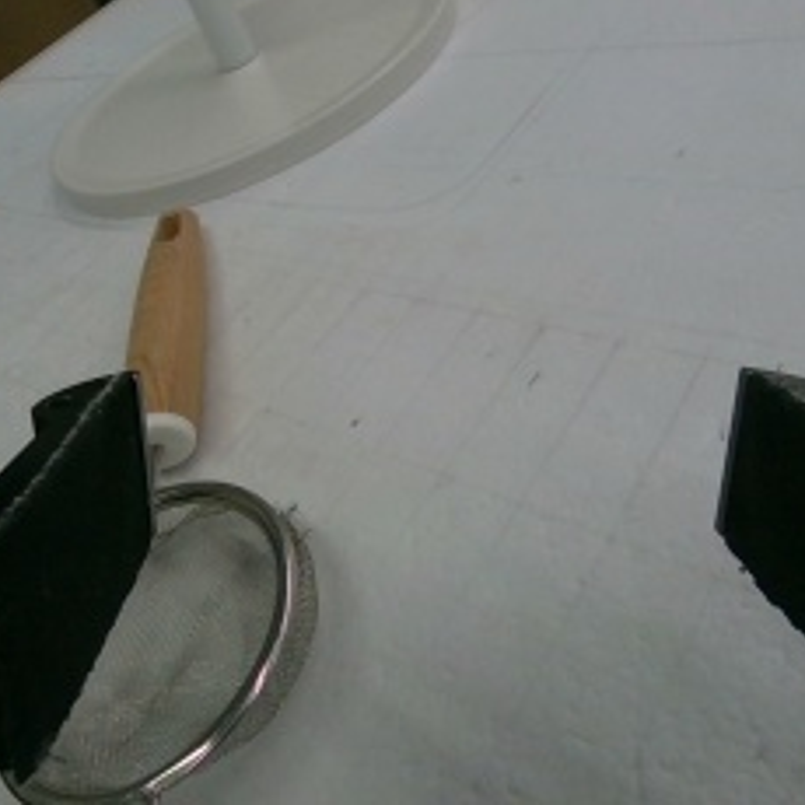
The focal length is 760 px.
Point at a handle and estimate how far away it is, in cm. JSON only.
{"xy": [169, 327], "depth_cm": 21.6}
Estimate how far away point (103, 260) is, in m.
0.301
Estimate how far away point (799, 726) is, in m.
0.111
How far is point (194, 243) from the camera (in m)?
0.260
